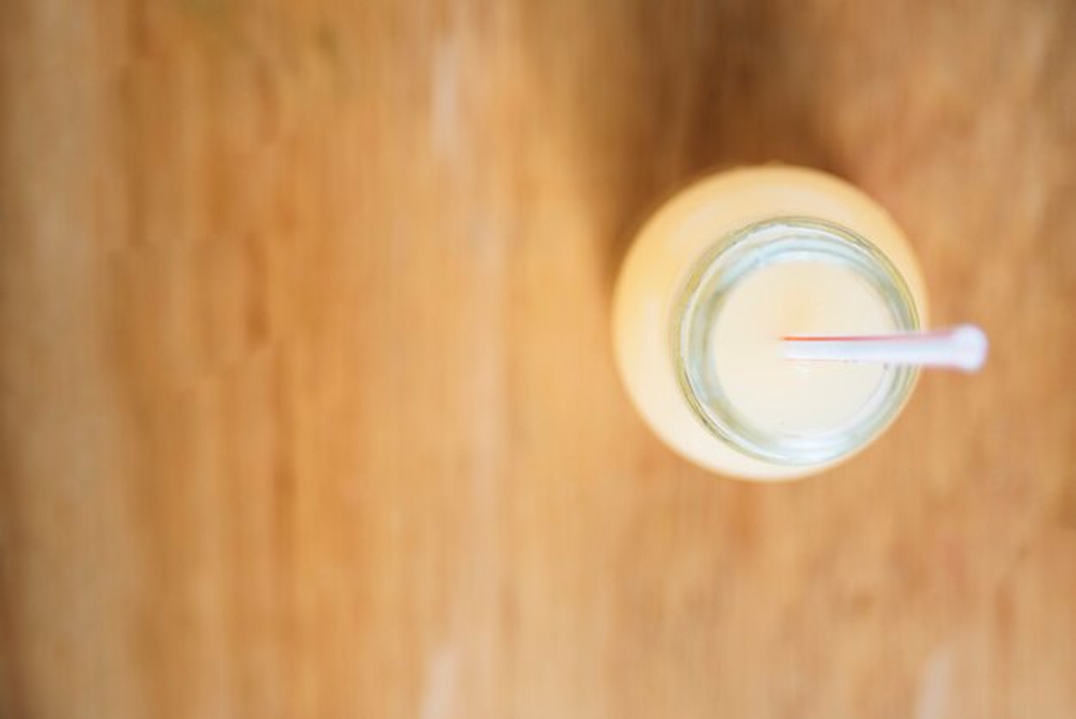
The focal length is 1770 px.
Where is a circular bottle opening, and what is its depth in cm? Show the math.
Pixel: (758, 370)
Opposite edges: (774, 219), (801, 465)
Size in the image = √((801 - 774)² + (465 - 219)²) = 247 px
Physical size ≈ 4.7 cm
Depth = focal length · physical size / size in the image = 1770 · 4.7 / 247 = 33.7 cm
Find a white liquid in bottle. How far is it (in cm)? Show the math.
Pixel: (758, 320)
Opposite edges: (700, 461), (820, 172)
Size in the image = √((820 - 700)² + (461 - 172)²) = 313 px
Physical size ≈ 6.0 cm
Depth = focal length · physical size / size in the image = 1770 · 6.0 / 313 = 33.9 cm
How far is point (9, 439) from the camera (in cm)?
38.7
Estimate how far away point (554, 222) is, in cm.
37.8
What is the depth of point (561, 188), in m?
0.377
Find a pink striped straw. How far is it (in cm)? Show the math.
Pixel: (898, 348)
Opposite edges: (784, 348), (985, 348)
Size in the image = 985 - 784 = 201 px
Physical size ≈ 3.4 cm
Depth = focal length · physical size / size in the image = 1770 · 3.4 / 201 = 29.9 cm
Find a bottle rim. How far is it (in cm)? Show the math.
Pixel: (712, 301)
Opposite edges: (767, 219), (803, 465)
Size in the image = √((803 - 767)² + (465 - 219)²) = 249 px
Physical size ≈ 4.7 cm
Depth = focal length · physical size / size in the image = 1770 · 4.7 / 249 = 33.4 cm
